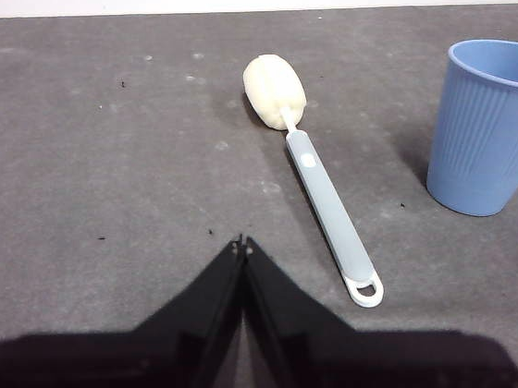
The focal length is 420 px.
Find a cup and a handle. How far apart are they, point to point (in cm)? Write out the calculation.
Cup: pixel (480, 156), depth ≈ 27.5 cm
Handle: pixel (352, 260), depth ≈ 25.3 cm
Difference across the image ≈ 10.9 cm
Depth difference = 27.5 - 25.3 = 2.2 cm
Distance = sqrt(difference across the image^2 + depth difference^2) = sqrt(10.9^2 + 2.2^2) = 11.1 cm
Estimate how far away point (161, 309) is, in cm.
8.7
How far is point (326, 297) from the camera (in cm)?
24.5
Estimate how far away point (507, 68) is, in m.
0.302
